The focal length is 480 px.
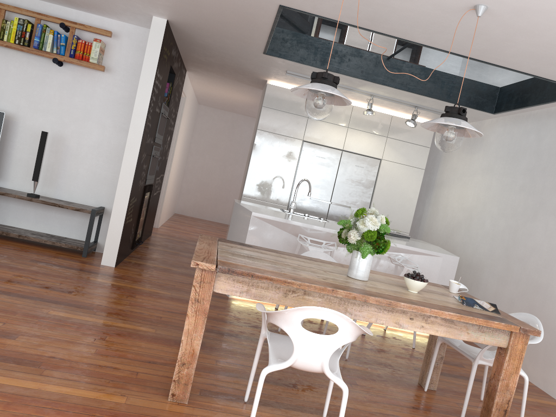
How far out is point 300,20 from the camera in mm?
4762

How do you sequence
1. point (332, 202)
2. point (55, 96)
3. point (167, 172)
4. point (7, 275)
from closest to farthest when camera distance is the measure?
1. point (7, 275)
2. point (55, 96)
3. point (332, 202)
4. point (167, 172)

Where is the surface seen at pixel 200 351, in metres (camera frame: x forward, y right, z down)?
(3.18, -0.51, 0.94)

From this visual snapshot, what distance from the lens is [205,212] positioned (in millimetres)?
10978

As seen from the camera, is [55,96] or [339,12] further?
[55,96]

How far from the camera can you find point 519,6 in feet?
9.21

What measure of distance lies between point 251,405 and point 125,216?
110 inches

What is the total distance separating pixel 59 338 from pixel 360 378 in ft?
6.47

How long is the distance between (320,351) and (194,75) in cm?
605

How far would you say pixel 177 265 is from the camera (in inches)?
219

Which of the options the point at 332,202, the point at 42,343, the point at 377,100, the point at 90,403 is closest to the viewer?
the point at 90,403

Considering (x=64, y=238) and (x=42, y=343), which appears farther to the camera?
(x=64, y=238)

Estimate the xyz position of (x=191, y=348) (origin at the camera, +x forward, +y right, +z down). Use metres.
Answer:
(2.42, -0.43, 0.70)

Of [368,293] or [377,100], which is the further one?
[377,100]

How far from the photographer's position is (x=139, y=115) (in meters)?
4.75

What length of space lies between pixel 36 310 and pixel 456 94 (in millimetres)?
4663

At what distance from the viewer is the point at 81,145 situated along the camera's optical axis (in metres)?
5.23

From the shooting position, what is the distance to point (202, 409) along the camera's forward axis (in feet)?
7.95

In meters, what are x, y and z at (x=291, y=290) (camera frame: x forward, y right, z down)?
(2.47, 0.07, 0.42)

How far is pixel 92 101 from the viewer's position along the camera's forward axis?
5207 millimetres

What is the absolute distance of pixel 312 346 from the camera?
2.16 meters

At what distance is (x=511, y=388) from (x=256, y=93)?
6047 mm

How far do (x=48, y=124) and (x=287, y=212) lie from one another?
274cm
